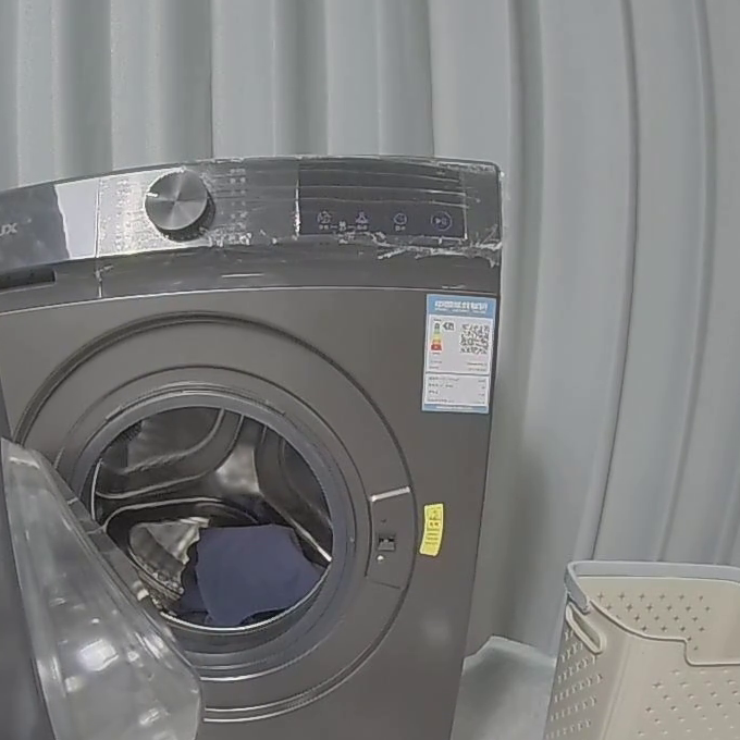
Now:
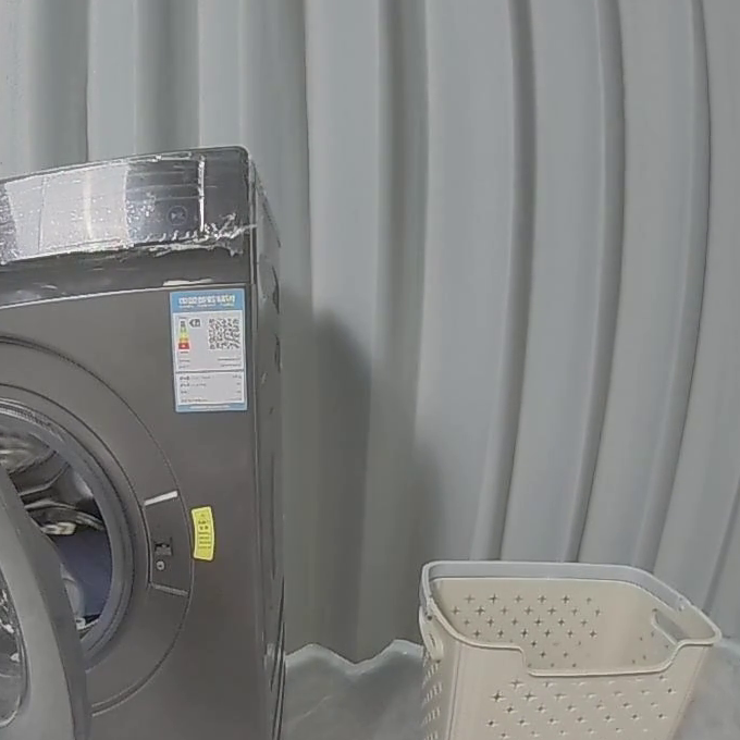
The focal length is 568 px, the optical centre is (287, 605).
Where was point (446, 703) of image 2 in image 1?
[606, 692]
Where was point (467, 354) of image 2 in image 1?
[577, 364]
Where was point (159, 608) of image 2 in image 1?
[373, 602]
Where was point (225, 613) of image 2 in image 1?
[441, 607]
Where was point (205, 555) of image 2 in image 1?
[430, 551]
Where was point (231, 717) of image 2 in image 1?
[424, 709]
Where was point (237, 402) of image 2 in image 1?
[480, 405]
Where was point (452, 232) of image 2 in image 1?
[566, 248]
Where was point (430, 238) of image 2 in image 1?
[546, 253]
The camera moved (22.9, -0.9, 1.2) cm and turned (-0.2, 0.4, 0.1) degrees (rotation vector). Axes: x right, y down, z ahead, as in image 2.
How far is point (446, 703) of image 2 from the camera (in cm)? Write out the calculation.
Same point in image 1: (606, 692)
Lens distortion: too large to triangulate
Depth by eye ≈ 69.4 cm
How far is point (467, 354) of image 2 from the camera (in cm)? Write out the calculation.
Same point in image 1: (577, 364)
Lens distortion: too large to triangulate
Depth by eye ≈ 98.9 cm
